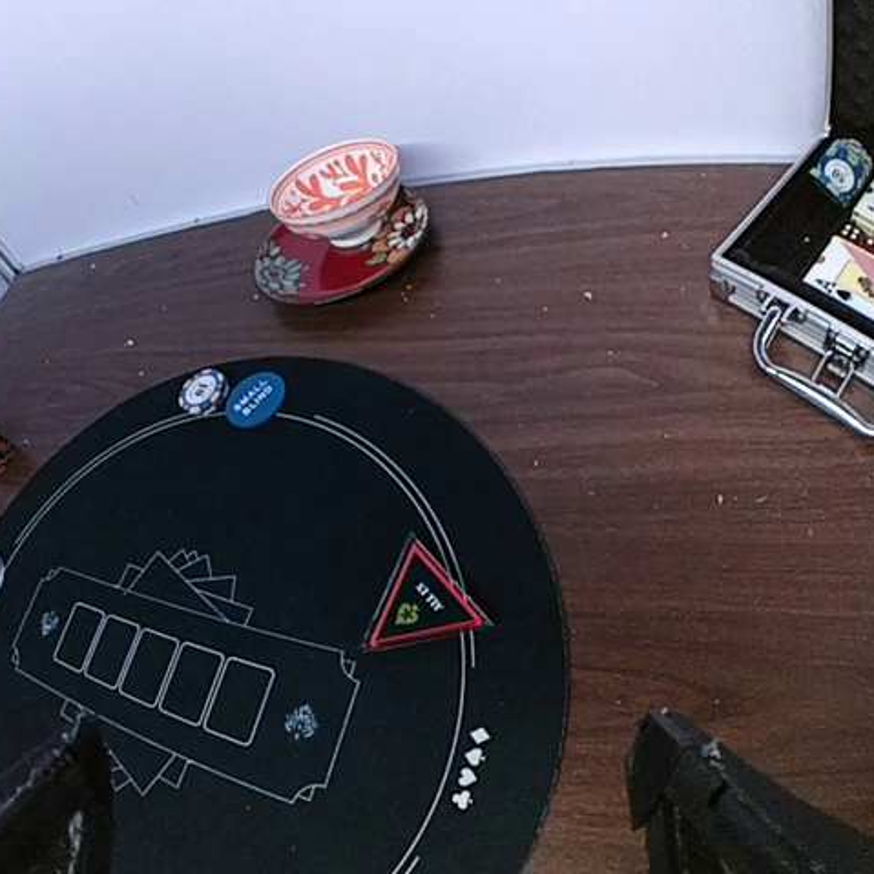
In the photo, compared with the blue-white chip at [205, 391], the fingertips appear lower.
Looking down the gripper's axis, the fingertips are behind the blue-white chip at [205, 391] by 0.371 meters.
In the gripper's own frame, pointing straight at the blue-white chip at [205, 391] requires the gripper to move down.
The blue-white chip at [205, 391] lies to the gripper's left.
